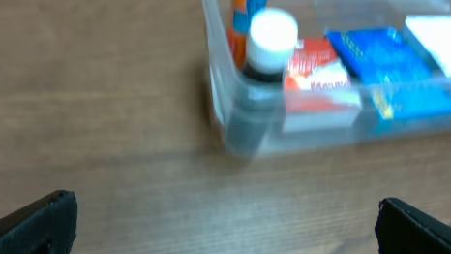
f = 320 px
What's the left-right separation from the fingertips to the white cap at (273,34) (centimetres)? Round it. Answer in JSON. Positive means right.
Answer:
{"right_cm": 3}
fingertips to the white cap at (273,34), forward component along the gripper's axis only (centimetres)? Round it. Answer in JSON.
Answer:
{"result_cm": 11}
